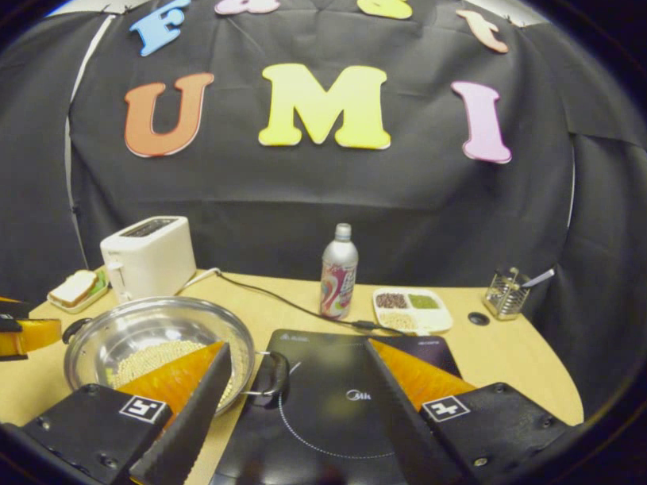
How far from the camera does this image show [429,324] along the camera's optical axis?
441mm

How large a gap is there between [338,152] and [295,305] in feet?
1.49

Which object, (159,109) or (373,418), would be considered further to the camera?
(159,109)

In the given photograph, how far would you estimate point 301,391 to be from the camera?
259 millimetres

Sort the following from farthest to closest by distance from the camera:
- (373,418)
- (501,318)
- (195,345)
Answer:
1. (501,318)
2. (195,345)
3. (373,418)

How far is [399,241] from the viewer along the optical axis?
0.71m

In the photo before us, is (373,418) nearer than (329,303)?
Yes

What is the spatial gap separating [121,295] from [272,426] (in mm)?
397

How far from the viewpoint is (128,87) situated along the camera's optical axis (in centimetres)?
52.4

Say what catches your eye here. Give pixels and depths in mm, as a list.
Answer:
- induction cooktop [330,417]: 220 mm

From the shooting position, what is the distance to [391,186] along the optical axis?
0.67 metres

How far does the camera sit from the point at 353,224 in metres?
0.70

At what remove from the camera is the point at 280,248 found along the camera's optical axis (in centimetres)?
73.1

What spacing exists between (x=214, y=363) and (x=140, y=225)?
0.54 metres

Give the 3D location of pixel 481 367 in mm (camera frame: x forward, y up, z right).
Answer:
(317, -231, 275)

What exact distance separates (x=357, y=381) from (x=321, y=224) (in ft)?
1.65

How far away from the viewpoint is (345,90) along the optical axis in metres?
0.60

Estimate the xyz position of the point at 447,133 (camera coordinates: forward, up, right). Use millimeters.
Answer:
(600, 346, 360)
